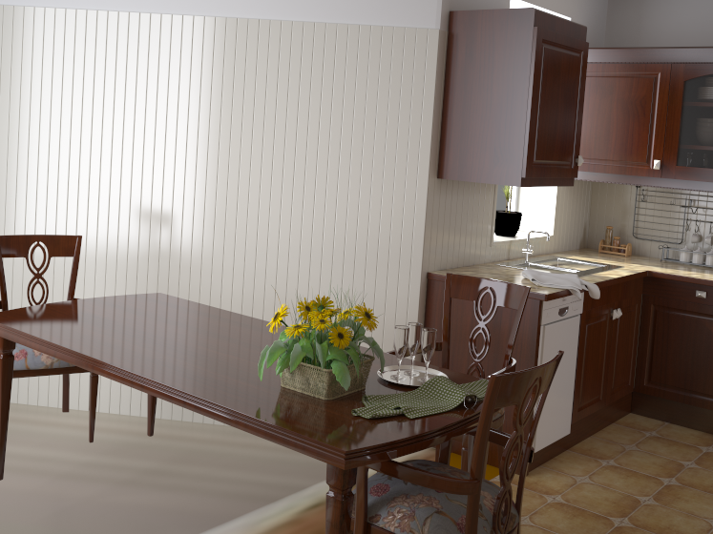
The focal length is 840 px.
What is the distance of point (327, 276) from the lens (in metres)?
4.00

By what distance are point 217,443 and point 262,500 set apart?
2.01ft

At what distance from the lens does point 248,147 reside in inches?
156

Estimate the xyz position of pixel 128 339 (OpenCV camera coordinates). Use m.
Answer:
(-0.70, 0.22, 2.64)

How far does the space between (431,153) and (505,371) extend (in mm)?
1351

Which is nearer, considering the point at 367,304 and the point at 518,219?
the point at 367,304

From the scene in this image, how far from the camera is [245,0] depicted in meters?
3.86

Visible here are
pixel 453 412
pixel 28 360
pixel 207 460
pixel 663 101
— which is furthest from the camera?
pixel 663 101

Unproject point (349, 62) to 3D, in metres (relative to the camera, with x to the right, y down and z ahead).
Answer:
(-0.03, -0.95, 3.84)

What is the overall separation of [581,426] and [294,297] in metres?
1.55

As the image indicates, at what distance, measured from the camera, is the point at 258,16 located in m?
3.87

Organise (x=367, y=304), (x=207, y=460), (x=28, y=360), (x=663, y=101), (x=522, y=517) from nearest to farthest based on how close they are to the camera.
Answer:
(x=28, y=360)
(x=522, y=517)
(x=207, y=460)
(x=367, y=304)
(x=663, y=101)

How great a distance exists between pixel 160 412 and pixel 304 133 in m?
1.53

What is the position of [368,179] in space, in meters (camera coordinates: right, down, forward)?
(0.06, -0.41, 3.91)

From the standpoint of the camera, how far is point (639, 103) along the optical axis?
4.65m

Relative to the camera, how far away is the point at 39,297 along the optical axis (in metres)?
4.18

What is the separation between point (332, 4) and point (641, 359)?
2.55 metres

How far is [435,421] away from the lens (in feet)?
6.86

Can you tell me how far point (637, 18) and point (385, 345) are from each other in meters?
2.69

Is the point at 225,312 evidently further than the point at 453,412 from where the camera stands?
Yes

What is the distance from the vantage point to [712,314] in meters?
4.41

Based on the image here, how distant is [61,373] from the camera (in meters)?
3.19

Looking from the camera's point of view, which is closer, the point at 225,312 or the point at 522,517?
the point at 225,312
